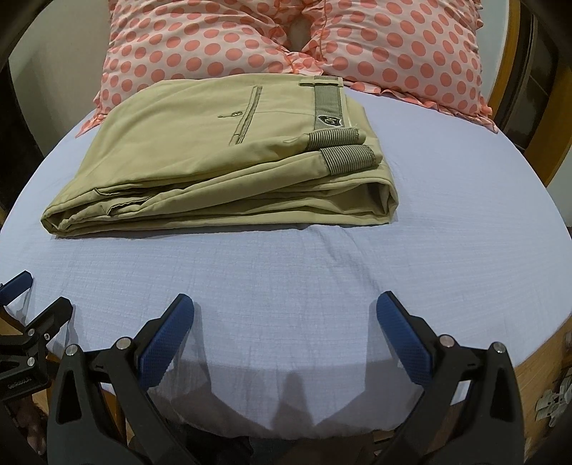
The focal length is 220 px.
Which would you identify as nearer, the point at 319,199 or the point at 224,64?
the point at 319,199

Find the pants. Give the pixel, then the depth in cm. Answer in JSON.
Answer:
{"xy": [222, 157], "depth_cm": 12.4}

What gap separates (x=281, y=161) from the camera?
0.409 feet

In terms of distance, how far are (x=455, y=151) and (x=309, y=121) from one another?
209 millimetres

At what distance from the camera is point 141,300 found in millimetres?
110

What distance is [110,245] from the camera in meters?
0.132

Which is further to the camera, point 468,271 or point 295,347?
point 468,271

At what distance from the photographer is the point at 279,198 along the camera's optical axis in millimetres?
138

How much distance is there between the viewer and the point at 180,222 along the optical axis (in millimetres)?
135

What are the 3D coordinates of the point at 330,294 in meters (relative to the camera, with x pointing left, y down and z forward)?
(-0.024, 0.034, 0.116)

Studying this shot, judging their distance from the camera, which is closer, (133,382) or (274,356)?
(133,382)

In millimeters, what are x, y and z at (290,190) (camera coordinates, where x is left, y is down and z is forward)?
(-3, -27, 134)

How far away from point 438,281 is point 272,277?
0.353 ft

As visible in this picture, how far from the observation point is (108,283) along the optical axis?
0.374 ft

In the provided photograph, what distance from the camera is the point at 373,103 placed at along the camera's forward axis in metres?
0.275

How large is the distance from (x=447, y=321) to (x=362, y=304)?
2.41 inches

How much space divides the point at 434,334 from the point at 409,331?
1.1 centimetres

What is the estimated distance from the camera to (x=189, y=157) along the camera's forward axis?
6.08 inches
